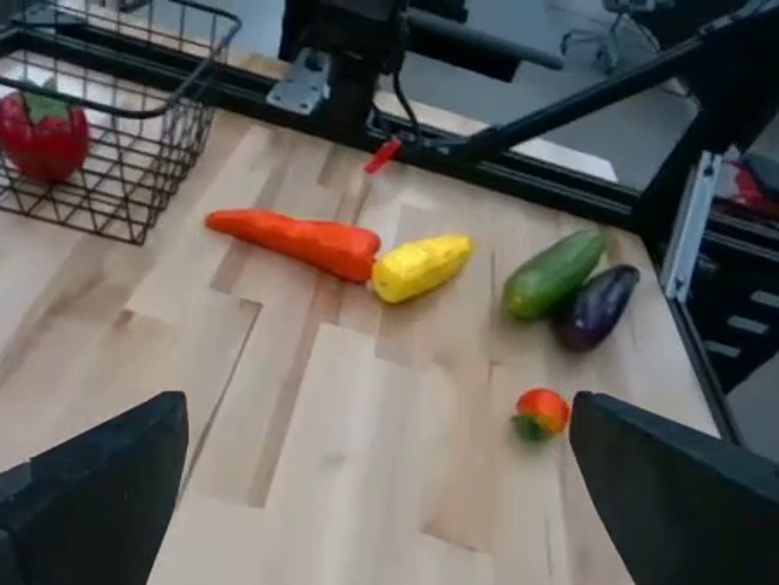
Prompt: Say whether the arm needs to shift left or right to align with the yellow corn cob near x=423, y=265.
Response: right

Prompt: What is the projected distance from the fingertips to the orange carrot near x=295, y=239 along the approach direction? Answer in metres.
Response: 0.344

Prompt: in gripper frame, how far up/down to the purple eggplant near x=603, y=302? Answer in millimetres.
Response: down 89

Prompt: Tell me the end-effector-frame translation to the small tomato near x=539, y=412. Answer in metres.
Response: right 0.124, down 0.129 and forward 0.227

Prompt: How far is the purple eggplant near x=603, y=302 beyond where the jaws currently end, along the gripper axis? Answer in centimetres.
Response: 33.6

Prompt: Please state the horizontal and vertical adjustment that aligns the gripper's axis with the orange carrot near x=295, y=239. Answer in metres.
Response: left 0.041 and down 0.039

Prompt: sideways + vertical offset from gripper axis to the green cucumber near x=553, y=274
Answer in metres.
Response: right 0.173 and down 0.071

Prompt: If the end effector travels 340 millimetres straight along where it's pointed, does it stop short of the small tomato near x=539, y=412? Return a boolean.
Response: false

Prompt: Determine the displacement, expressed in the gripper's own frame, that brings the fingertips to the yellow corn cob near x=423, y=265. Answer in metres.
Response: right 0.060, down 0.057 and forward 0.329

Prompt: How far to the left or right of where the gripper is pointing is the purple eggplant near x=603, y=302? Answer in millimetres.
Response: right 209

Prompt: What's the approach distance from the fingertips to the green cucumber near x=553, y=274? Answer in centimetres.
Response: 35.5

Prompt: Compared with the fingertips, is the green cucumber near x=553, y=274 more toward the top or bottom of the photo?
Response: top

